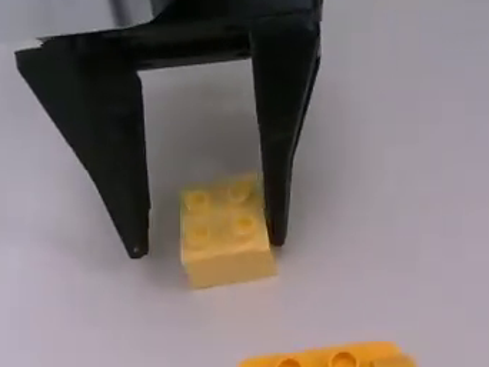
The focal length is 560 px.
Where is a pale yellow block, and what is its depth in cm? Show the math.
Position in the image: (226, 247)
Edges: (214, 184), (232, 282)
Size in pixels = sqrt((232 - 214)**2 + (282 - 184)**2) = 100 px
Real size ~ 3.8 cm
Distance from the camera = focal length * real size / size in pixels = 560 * 3.8 / 100 = 21.3 cm
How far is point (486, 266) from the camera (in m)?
0.203
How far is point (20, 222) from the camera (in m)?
0.244
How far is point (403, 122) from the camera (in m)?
0.250
